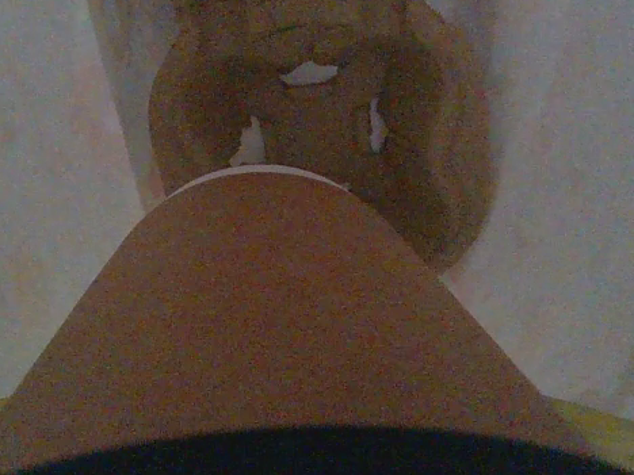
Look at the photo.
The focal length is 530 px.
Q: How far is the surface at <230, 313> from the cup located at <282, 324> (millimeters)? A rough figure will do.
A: ~7 mm
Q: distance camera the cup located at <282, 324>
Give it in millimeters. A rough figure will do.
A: ~59 mm
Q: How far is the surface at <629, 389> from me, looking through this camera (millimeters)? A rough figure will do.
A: ~296 mm
